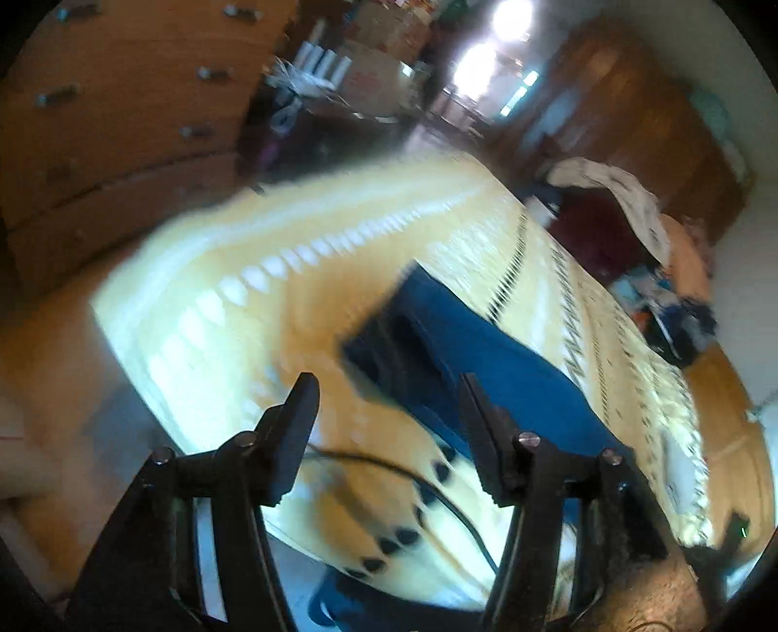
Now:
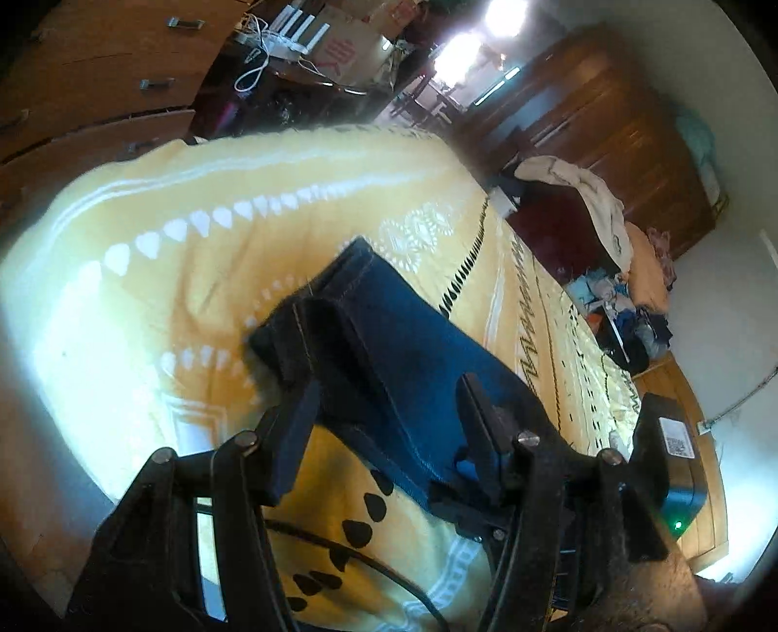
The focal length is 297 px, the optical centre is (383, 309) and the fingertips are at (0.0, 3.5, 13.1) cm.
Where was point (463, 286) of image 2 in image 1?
[509, 297]
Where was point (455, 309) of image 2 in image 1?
[504, 319]
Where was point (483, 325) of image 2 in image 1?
[530, 331]
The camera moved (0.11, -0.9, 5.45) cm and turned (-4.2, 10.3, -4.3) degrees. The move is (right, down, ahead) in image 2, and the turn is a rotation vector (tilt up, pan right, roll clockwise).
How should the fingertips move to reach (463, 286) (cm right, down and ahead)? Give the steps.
Same point in image 1: (509, 297)
Lens distortion: too large to triangulate
Estimated depth ≈ 32.4 cm
Right of the camera ≈ 9.0 cm
Down from the camera ≈ -2.6 cm
Offset = (right, down, depth) - fingertips = (9.0, -2.6, 32.4) - (0.0, 3.5, 13.1) = (9.0, -6.1, 19.3) cm
Between the fingers? no
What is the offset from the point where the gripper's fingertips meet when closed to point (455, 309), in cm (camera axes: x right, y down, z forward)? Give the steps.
Same point in image 1: (504, 319)
Lens distortion: too large to triangulate
Estimated depth ≈ 27.7 cm
Right of the camera = (x - centre x) × depth / focal length = (455 - 383) × 27.7 / 297 = 6.7 cm
Down from the camera = (y - centre y) × depth / focal length = (309 - 309) × 27.7 / 297 = 0.0 cm
Offset = (right, down, depth) - fingertips = (6.7, 0.0, 27.7) - (0.0, 3.5, 13.1) = (6.7, -3.5, 14.6) cm
Between the fingers? no
